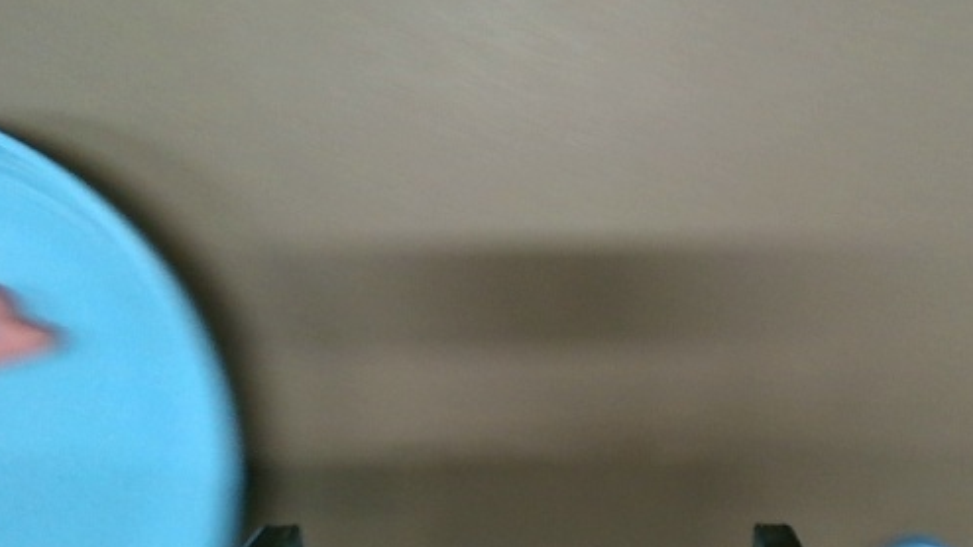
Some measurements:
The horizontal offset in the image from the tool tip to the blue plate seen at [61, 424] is 0.141 meters left.
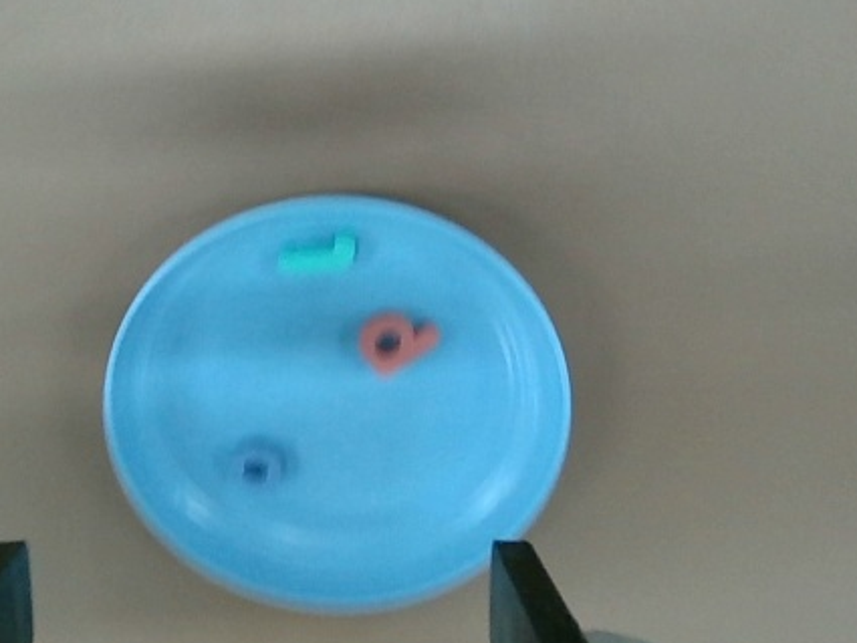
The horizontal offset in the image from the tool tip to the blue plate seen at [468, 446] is 0.081 meters right.
